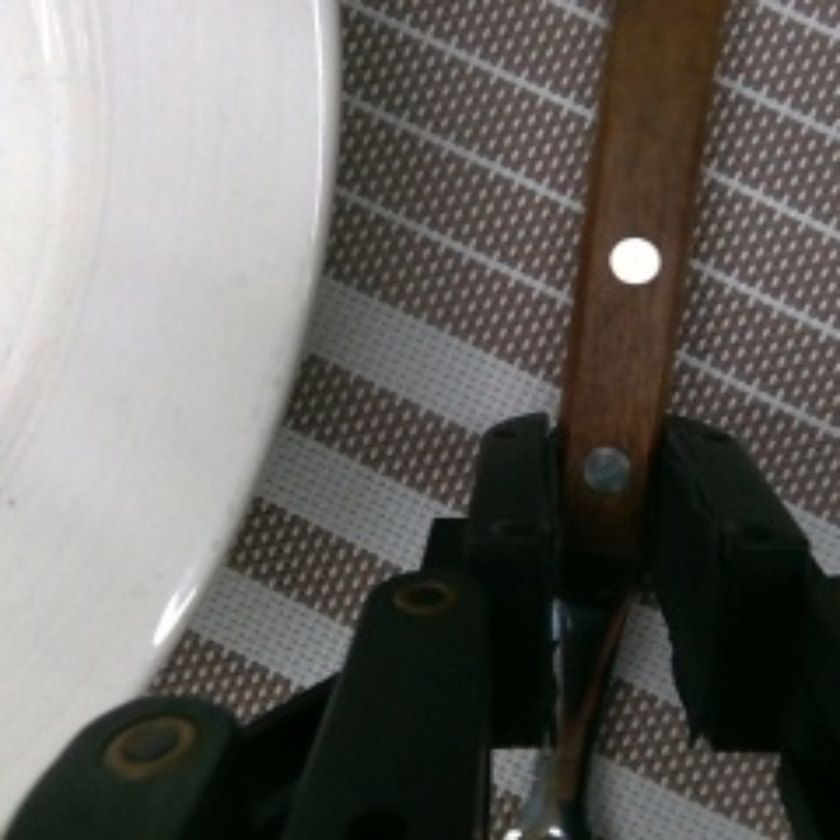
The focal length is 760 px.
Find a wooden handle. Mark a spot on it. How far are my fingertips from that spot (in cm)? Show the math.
Where the fingertips would meet: pixel (586, 478), depth ~ 11.2 cm
Wooden handle: pixel (656, 159), depth ~ 8.8 cm
Ahead = object depth - fingertip depth = 8.8 - 11.2 = -2.4 cm
Right of the fingertips ~ 0.6 cm
Down from the fingertips ~ -3.9 cm
Total distance = sqrt(ahead**2 + right**2 + down**2) = sqrt((-2.4)**2 + 0.6**2 + (-3.9)**2) = 4.6 cm
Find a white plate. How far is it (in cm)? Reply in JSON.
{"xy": [61, 152], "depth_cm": 10.3}
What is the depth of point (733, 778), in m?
0.114
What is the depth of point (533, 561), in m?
0.070
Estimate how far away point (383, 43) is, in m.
0.115
